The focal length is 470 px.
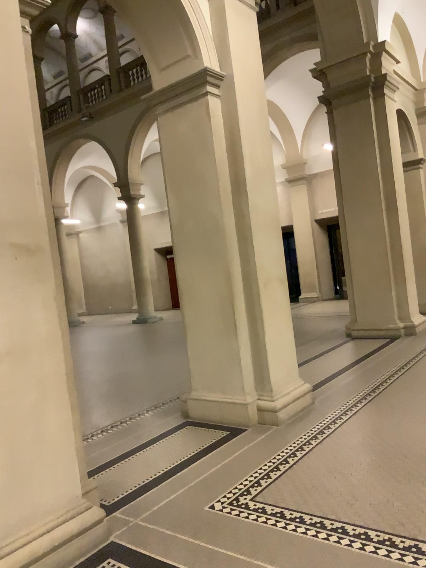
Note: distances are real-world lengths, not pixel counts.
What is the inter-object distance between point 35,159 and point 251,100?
99.2 inches

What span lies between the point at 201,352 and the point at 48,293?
2213mm

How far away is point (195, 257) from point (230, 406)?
143cm

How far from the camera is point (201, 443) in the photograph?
155 inches

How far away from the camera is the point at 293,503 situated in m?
2.78

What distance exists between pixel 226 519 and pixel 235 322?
1956 mm

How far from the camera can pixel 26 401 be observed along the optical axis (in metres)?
2.46

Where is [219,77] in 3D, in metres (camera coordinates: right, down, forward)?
(0.07, -1.85, 4.37)

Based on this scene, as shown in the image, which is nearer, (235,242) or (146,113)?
(235,242)

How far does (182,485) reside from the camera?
3186mm

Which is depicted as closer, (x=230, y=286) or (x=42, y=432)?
(x=42, y=432)

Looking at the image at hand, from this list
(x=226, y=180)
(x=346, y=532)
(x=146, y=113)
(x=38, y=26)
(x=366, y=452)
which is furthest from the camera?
(x=146, y=113)

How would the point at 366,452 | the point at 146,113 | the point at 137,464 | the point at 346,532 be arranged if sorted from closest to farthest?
the point at 346,532 → the point at 366,452 → the point at 137,464 → the point at 146,113

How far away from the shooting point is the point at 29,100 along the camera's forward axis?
262 centimetres

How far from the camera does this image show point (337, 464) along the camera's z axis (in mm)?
3244

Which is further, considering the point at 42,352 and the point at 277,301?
the point at 277,301

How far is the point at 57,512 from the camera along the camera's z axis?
2.55m

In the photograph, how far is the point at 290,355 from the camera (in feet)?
15.3

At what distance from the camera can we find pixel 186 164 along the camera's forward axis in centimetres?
448

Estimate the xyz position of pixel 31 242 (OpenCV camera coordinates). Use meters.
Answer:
(-0.98, -0.19, 2.55)

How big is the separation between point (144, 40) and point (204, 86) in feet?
2.43

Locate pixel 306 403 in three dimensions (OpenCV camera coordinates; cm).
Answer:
(91, 122, 459)

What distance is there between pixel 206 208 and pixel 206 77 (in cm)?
120
